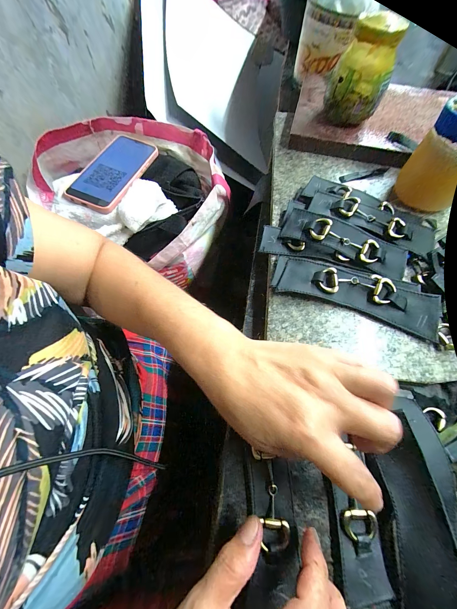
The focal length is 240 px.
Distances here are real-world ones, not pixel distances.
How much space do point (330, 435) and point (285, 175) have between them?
1.023 ft

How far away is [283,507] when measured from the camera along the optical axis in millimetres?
180

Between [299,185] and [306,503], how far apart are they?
0.34m

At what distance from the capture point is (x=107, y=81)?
0.66 metres

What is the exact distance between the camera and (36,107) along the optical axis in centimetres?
49.2

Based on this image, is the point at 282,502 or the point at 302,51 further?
the point at 302,51

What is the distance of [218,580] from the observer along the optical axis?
14.0 cm

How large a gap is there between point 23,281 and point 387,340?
0.31 meters

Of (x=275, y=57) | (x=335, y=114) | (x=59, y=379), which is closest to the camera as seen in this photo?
(x=59, y=379)

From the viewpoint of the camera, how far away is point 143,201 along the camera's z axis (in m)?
0.37

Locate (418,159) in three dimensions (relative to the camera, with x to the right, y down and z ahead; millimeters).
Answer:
(216, -165, 272)

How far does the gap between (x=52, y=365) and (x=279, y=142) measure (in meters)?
0.39

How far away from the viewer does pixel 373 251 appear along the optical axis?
24.9cm

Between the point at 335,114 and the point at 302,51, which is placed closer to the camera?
the point at 335,114

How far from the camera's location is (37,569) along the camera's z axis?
181 millimetres

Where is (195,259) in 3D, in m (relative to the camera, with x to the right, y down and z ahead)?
(-0.059, -0.079, 0.422)

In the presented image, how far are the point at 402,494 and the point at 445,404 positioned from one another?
0.10 meters

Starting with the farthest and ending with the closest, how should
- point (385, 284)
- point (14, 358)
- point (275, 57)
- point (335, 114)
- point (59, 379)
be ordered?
point (275, 57) → point (335, 114) → point (385, 284) → point (59, 379) → point (14, 358)

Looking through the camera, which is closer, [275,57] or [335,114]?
[335,114]

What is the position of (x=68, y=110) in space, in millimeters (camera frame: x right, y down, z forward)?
(-379, -458, 562)

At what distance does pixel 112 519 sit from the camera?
222 millimetres

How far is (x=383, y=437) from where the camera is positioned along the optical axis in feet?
0.46

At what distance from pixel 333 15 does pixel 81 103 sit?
1.914ft
